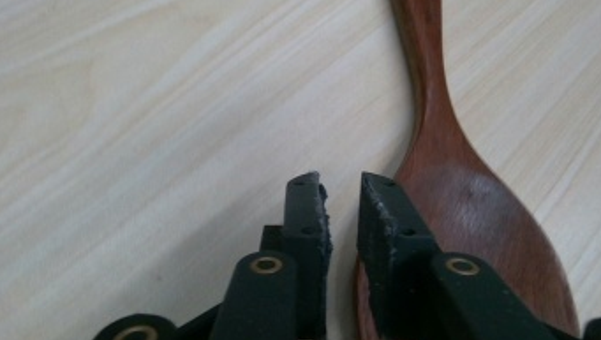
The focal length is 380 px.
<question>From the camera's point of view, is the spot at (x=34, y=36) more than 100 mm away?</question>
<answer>yes</answer>
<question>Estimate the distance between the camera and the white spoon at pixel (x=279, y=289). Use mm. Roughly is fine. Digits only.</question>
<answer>no white spoon in view</answer>
